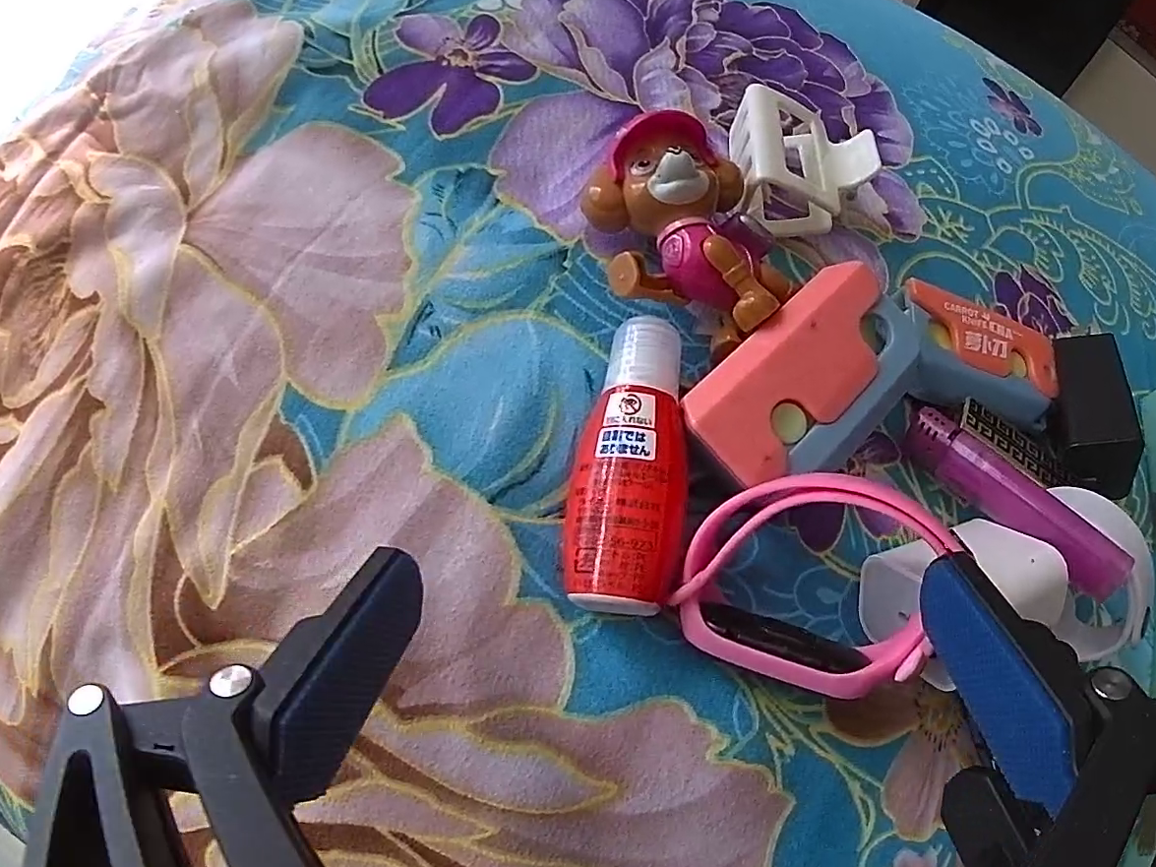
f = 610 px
Comparing the white clip @ 823,172 with the black box @ 1097,435, the object at greater depth is the white clip.
The straight-line distance between the white clip @ 823,172 and the pink wristband @ 900,656 is 15.6 centimeters.
